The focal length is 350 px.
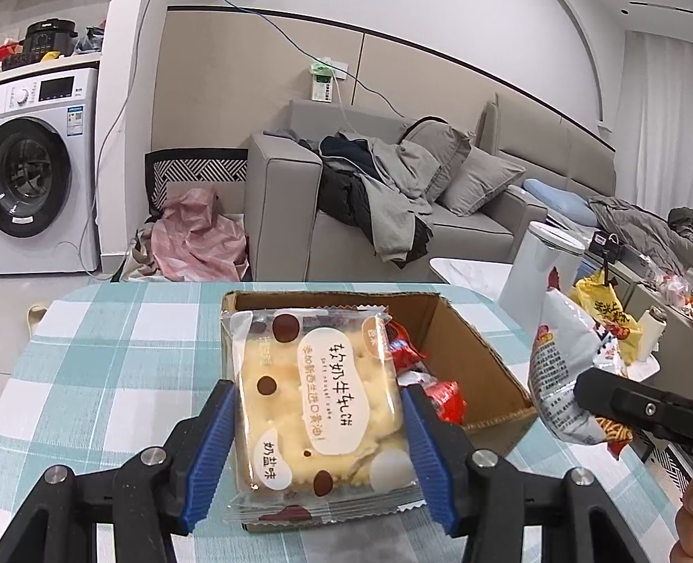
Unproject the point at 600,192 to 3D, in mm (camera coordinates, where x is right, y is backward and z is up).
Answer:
(2910, -3100, 1046)

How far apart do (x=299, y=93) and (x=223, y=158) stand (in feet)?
2.223

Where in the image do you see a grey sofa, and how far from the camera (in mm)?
(471,238), 1785 mm

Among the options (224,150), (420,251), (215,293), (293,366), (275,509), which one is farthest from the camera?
(224,150)

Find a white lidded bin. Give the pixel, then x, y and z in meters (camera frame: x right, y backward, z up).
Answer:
(540, 272), at (0.486, -0.779, 0.027)

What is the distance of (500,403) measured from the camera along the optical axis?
0.301 m

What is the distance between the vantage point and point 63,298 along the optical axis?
0.442m

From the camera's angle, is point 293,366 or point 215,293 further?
point 215,293

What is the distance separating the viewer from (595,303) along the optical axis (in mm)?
916

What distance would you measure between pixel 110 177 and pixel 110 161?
74 mm

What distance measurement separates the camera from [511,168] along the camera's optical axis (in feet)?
6.413

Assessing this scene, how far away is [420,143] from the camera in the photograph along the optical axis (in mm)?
1941

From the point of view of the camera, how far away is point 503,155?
2527 mm

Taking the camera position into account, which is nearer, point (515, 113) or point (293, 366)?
point (293, 366)

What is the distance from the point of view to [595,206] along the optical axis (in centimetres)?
241.1

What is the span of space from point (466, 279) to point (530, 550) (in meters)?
0.951

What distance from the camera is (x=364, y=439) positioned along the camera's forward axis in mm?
108

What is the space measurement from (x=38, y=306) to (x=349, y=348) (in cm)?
173.6

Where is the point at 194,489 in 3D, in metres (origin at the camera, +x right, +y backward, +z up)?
(-0.034, -0.063, -0.047)
